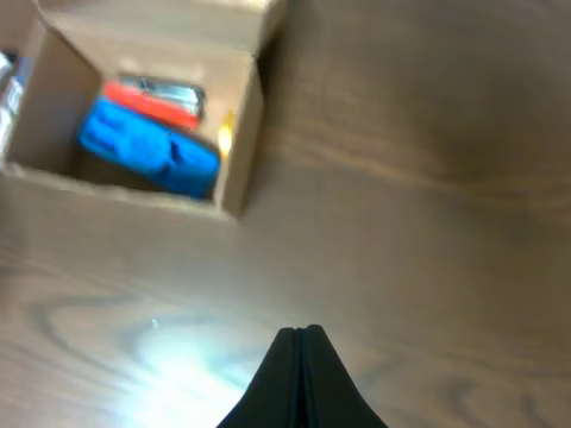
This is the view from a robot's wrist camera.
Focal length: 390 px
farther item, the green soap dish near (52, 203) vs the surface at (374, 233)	no green soap dish visible
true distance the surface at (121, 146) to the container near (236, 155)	13.7 cm
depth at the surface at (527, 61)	42.5 cm
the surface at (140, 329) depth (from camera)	40.2 cm
